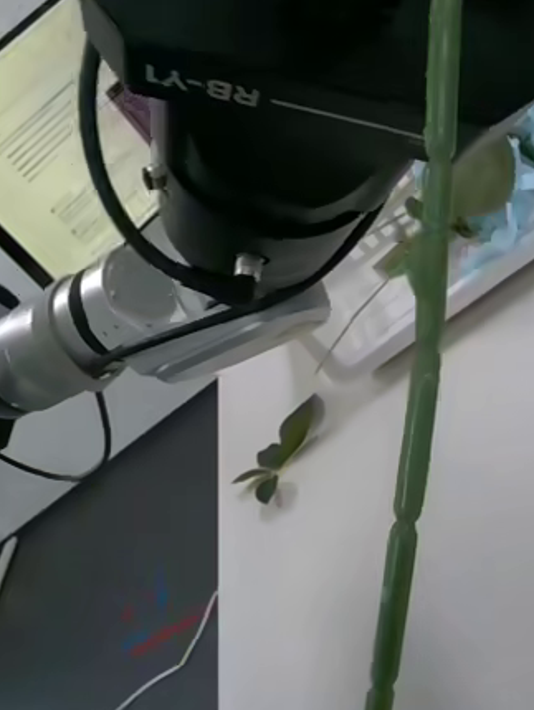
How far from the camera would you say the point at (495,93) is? Roughly 16 centimetres.
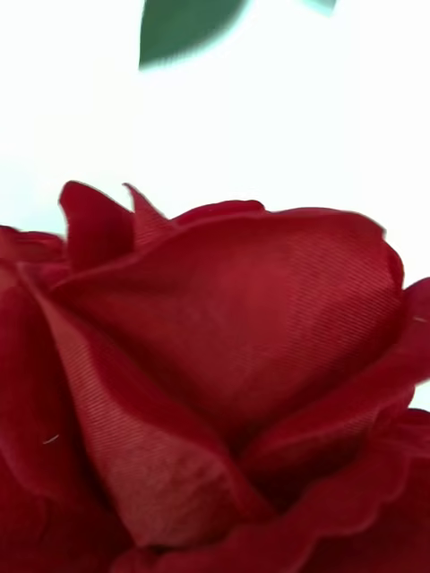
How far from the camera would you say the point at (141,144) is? Roughly 19 centimetres.
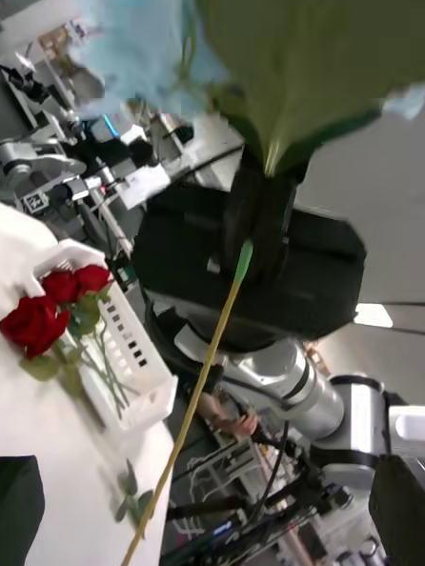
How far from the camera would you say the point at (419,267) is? Roughly 356 centimetres.
